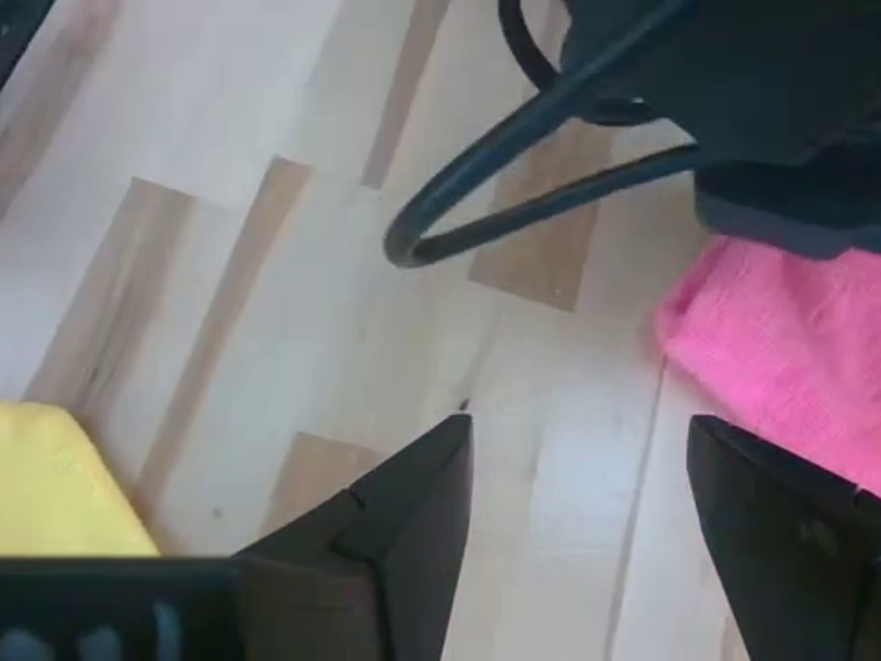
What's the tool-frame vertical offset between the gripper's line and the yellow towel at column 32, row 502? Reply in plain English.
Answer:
Relative to where the jaws point in the wrist view, the yellow towel at column 32, row 502 is 2.3 inches down.
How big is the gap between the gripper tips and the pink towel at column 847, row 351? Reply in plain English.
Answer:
The pink towel at column 847, row 351 sits 7.9 inches from the gripper's fingertips.
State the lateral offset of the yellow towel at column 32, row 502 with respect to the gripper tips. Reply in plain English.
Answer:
With respect to the gripper tips, the lateral displacement of the yellow towel at column 32, row 502 is 6.6 inches left.
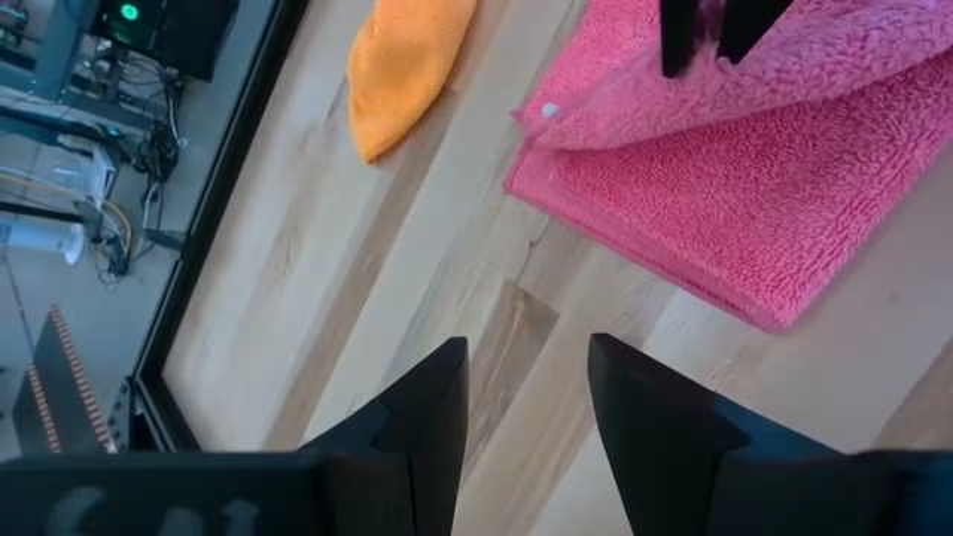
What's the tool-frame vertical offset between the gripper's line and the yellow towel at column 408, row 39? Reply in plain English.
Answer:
Relative to where the jaws point in the wrist view, the yellow towel at column 408, row 39 is 3.5 inches up.
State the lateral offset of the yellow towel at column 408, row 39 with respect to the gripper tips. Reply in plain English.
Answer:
With respect to the gripper tips, the lateral displacement of the yellow towel at column 408, row 39 is 2.2 inches left.
